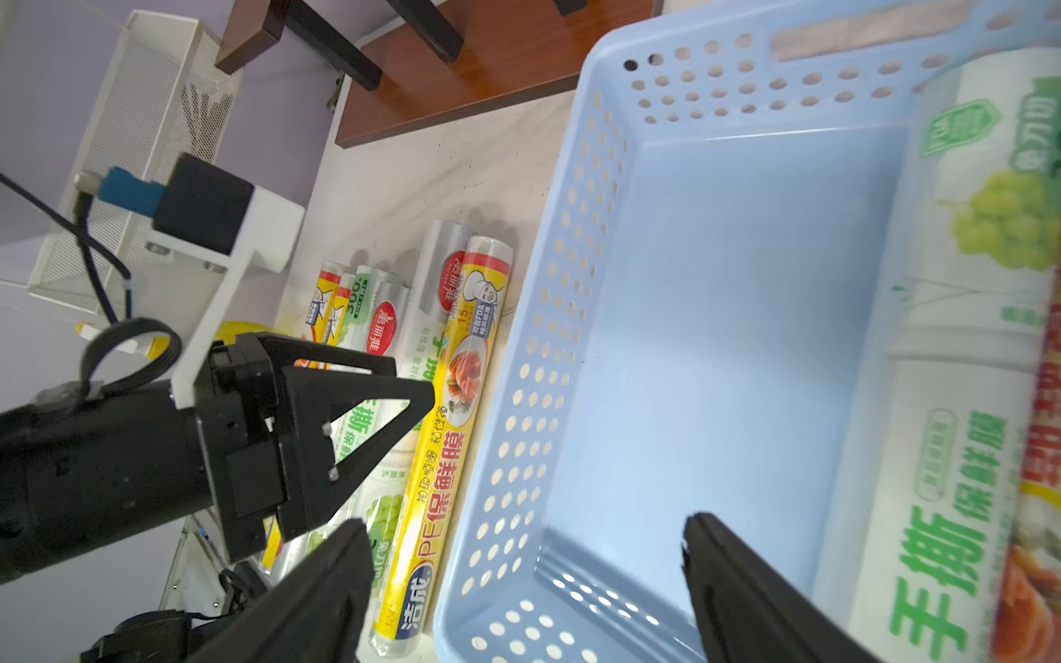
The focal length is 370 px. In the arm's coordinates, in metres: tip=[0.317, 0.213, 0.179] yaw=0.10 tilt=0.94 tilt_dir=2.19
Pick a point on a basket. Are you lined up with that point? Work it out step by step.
Basket: at (679, 369)
Spot straight below the gripper: (677, 491)
Gap right in the image ≈ 0.010 m
Gap up in the image ≈ 0.067 m
Image right, in the arm's axes = (cos(yaw), sin(yaw)) = (cos(0.10), sin(0.10)) = (0.995, 0.100)
Image up, in the arm's axes = (-sin(yaw), cos(yaw)) = (-0.100, 0.995)
Move = gap right * image right + gap up * image up = 0.010 * (0.995, 0.100) + 0.067 * (-0.100, 0.995) = (0.003, 0.068) m
Goal = tip + move = (0.317, 0.213) + (0.003, 0.068) = (0.320, 0.281) m
Distance to move = sqrt(0.003^2 + 0.068^2) = 0.068 m
Lined up (within 0.02 m)? 0.068 >= 0.02, so no
